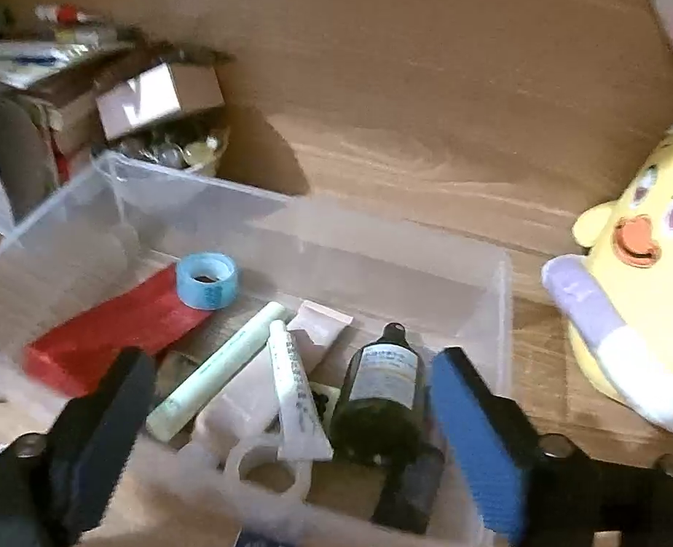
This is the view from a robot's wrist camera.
Query: Looking at this photo, what's the depth of the surface at (474, 16), in cm? Just the number.
Result: 25.1
Query: depth from camera for the surface at (188, 231)
I need it in cm. Just the number.
Result: 28.3
Query: Let me check the distance from the surface at (537, 65) to the surface at (618, 35). I need it in cm. Just the number.
Result: 6.5
Query: What's the range from the camera to the surface at (57, 321), in cm? Just the number.
Result: 24.1
